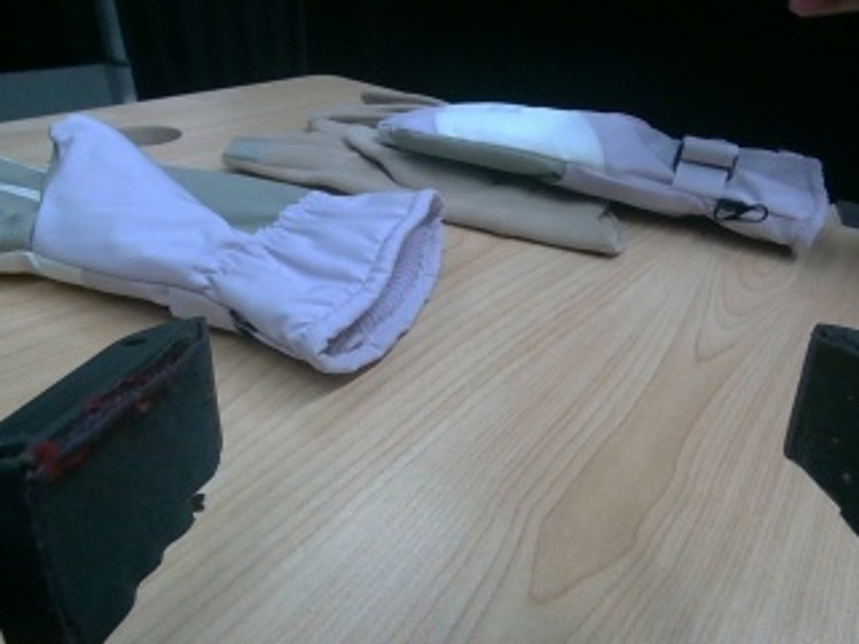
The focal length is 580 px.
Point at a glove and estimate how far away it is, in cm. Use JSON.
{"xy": [597, 154], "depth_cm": 31.3}
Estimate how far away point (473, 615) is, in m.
0.135
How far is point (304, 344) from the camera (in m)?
0.185
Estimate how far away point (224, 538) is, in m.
0.148
